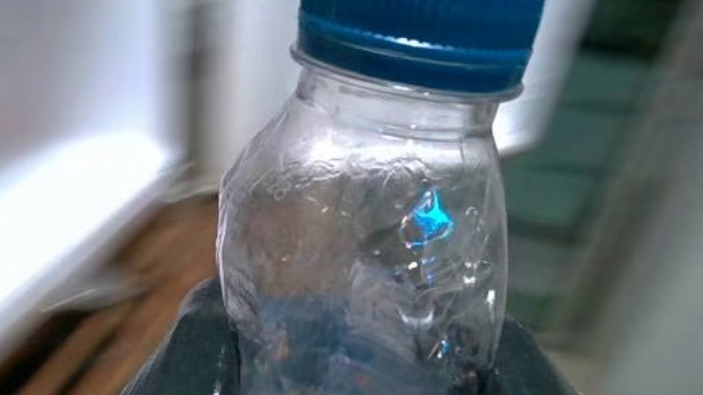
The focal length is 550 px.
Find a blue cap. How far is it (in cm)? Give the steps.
Pixel: (402, 19)
Opposite edges: (302, 0), (531, 43)
Size in the image = √((531 − 302)² + (43 − 0)²) = 233 px
True size ≈ 2.8 cm
Distance from the camera = focal length × true size / size in the image = 550 × 2.8 / 233 = 6.6 cm
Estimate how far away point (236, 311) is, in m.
0.08
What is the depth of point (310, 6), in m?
0.07
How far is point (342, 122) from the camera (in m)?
0.07
